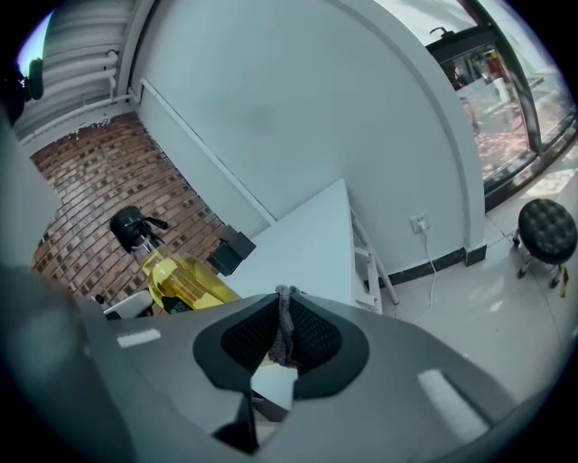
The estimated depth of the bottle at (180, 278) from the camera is 9.3 centimeters.
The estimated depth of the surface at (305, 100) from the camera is 36.4 centimeters.
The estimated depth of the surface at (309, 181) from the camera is 54.2 centimeters.
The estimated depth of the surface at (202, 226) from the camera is 82.5 centimeters.
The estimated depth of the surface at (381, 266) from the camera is 51.0 centimeters.
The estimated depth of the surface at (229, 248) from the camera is 54.2 centimeters.
